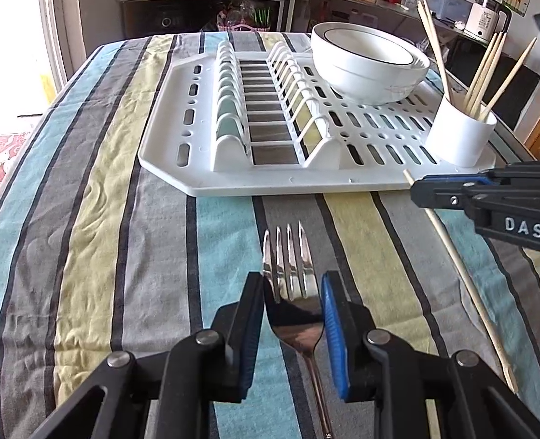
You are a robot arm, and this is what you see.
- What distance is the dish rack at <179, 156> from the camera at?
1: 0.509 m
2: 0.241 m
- 2: 0.241 m
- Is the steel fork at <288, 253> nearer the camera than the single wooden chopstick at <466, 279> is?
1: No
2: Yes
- 2: Yes
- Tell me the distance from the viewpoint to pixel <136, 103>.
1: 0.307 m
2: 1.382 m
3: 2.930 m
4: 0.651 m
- 1: 0.307 m
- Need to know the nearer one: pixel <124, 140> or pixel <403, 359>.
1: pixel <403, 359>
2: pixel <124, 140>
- 1: pixel <403, 359>
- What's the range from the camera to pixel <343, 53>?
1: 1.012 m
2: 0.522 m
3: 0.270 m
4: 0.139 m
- 3: 0.270 m
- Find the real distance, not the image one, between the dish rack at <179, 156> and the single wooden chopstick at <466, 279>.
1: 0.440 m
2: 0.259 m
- 2: 0.259 m
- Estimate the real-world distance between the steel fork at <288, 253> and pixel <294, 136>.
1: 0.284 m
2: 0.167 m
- 2: 0.167 m
